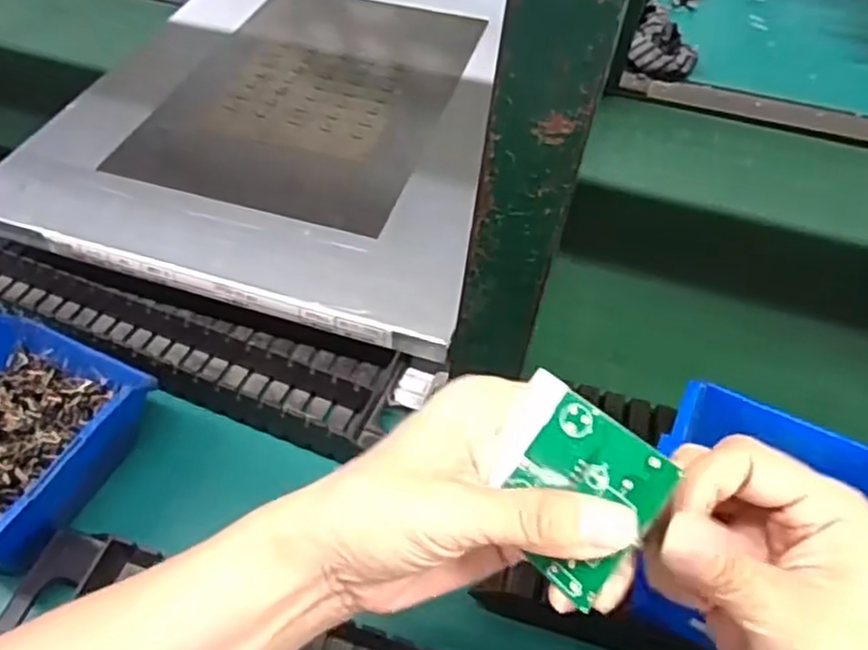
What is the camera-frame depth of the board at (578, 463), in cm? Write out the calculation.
Edge pixels: (515, 411), (661, 514)
Physical size across the view ≈ 5.7 cm
Size in the image = sqrt((661 - 515)^2 + (514 - 411)^2) = 179 px
Focal length ≈ 710 px
Depth = focal length * physical size / size in the image = 710 * 5.7 / 179 = 22.6 cm
